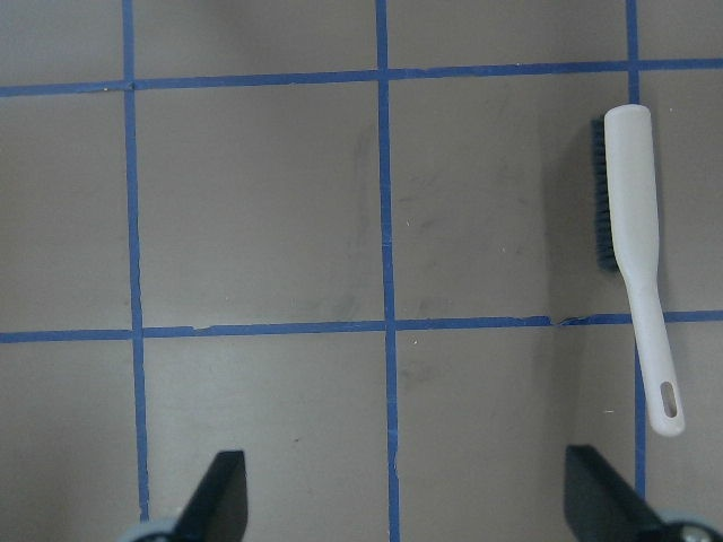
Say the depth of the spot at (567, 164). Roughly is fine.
498 millimetres
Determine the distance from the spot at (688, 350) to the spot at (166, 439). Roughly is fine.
516 millimetres
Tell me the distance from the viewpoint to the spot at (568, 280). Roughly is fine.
502 millimetres
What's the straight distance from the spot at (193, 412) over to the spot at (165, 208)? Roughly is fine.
202 millimetres
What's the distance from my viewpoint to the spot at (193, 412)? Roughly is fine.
512 millimetres
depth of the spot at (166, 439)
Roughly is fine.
514 millimetres
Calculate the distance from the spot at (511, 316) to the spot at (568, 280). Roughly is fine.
65 millimetres
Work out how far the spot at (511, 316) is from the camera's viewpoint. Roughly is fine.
504 millimetres
